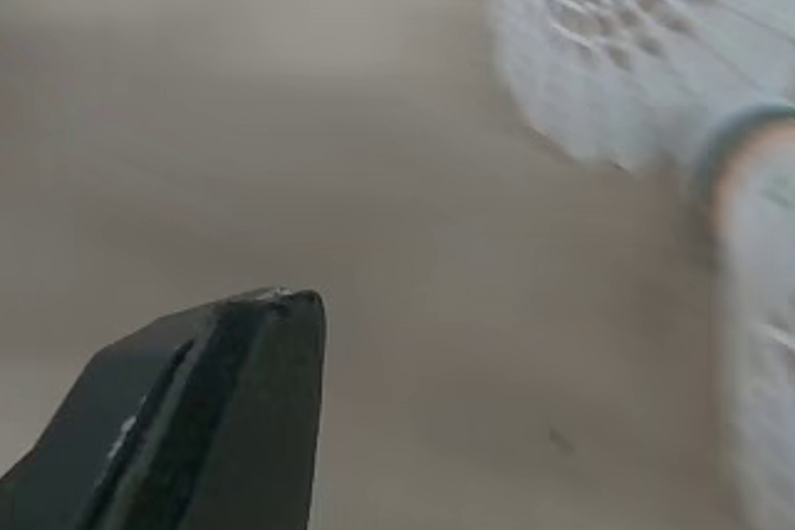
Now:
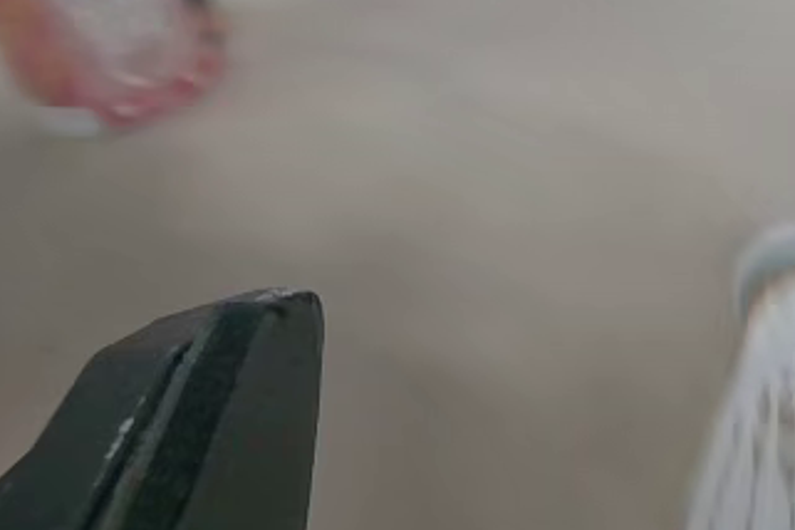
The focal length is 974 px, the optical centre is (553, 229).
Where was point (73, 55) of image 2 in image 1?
out of view
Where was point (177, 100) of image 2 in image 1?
out of view
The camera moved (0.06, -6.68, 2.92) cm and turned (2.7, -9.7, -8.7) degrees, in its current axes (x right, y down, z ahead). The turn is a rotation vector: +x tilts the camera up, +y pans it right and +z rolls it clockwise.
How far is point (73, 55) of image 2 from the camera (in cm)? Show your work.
Match in image 1: out of view, so can't triangulate
Estimated depth ~ 27.9 cm
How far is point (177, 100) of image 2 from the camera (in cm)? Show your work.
Match in image 1: out of view, so can't triangulate
Estimated depth ~ 29.9 cm
